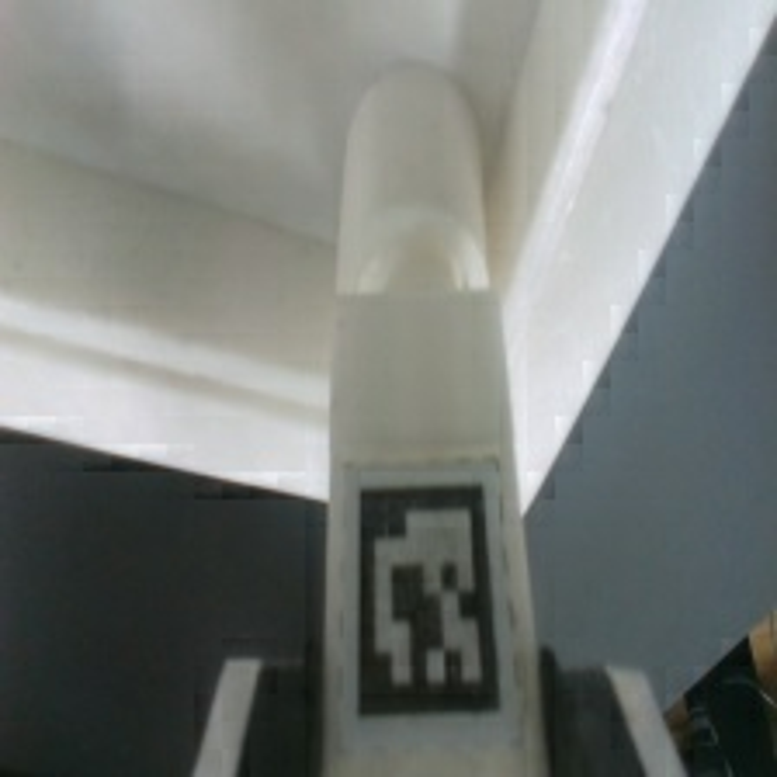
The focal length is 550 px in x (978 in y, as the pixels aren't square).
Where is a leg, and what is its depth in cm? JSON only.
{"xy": [424, 417], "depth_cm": 7.8}
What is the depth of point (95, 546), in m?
0.22
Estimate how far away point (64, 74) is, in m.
0.12
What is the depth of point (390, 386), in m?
0.08
